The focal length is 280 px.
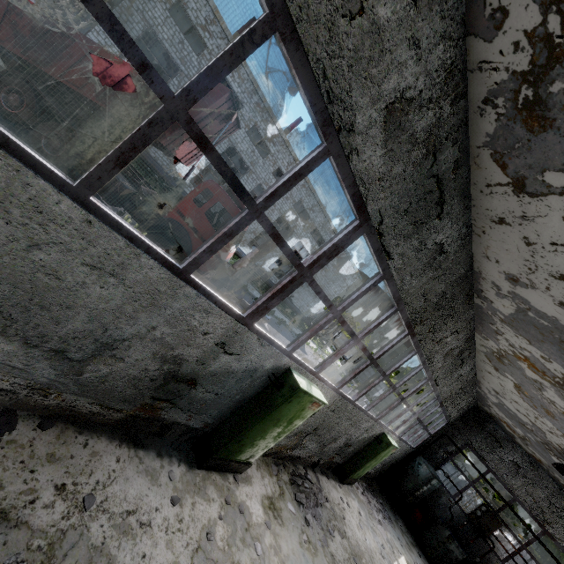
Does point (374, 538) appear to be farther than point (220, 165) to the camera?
Yes

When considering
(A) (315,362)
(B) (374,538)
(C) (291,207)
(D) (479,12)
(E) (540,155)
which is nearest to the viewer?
(D) (479,12)

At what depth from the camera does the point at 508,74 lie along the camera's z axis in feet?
10.1

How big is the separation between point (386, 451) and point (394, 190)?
35.2 feet

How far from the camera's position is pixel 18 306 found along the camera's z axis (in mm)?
2818

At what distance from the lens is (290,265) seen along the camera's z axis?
125ft

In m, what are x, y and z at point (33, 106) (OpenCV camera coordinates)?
(-7.42, -5.26, 8.43)

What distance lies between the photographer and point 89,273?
9.59 ft

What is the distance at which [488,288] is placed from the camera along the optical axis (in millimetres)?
6434

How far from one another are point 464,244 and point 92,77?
10.9 metres

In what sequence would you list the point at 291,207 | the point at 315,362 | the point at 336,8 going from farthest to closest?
the point at 291,207
the point at 315,362
the point at 336,8

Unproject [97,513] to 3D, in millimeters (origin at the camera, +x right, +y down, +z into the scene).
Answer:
(-2257, 2828, 3447)

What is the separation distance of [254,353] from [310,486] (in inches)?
222

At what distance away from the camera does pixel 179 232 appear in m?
9.08

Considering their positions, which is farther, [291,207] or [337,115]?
[291,207]

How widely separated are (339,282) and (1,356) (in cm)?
4064

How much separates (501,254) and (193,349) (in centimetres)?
570

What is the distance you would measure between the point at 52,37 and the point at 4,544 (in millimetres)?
11580

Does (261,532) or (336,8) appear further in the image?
(261,532)

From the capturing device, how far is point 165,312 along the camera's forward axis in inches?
141

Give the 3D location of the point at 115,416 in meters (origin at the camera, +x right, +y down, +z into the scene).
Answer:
(-2.53, 2.03, 4.27)

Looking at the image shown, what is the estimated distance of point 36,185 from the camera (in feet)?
7.69

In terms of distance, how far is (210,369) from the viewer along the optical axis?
457cm
